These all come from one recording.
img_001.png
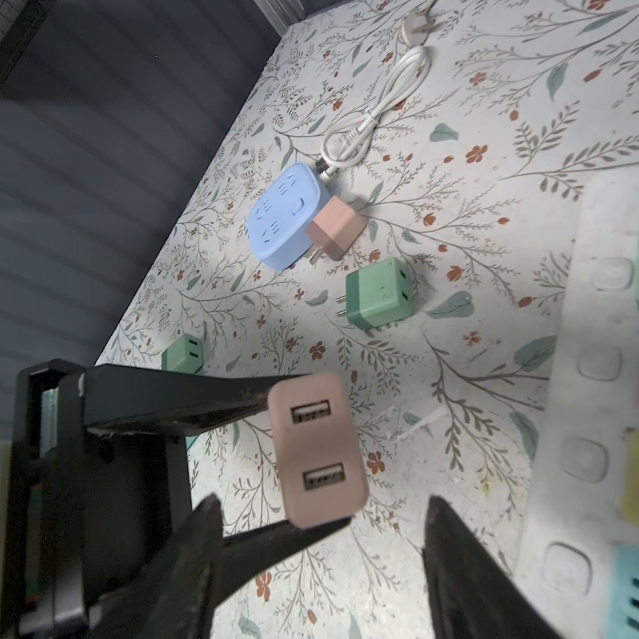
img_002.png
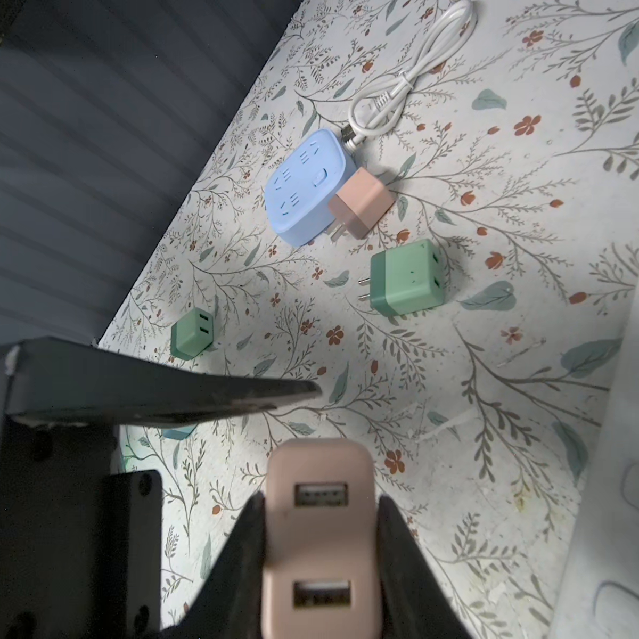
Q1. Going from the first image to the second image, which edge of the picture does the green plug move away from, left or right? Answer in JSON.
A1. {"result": "right"}

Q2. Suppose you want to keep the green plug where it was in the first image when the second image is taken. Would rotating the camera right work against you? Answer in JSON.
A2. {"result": "yes"}

